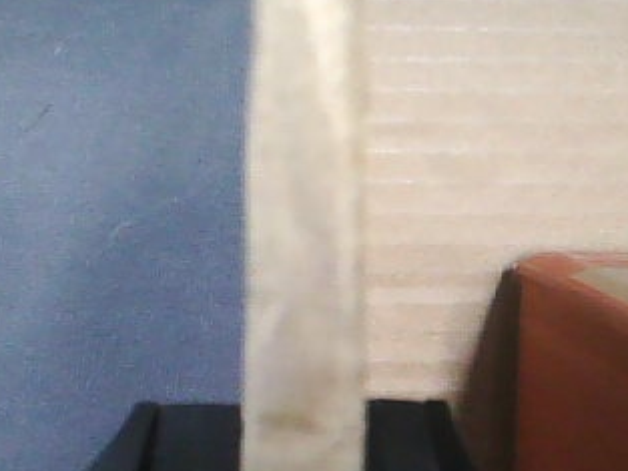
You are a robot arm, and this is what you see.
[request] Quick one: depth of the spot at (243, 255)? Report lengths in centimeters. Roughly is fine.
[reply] I'd say 62 cm.
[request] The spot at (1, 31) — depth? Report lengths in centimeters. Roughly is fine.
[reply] 73 cm, roughly.
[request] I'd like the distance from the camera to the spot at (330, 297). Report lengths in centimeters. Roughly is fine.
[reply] 8 cm.
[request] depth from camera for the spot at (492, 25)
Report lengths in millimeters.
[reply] Estimated at 252 mm.
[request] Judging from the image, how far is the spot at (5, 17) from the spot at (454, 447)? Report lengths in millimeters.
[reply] That's roughly 707 mm.
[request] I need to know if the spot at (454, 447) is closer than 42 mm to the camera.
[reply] nope
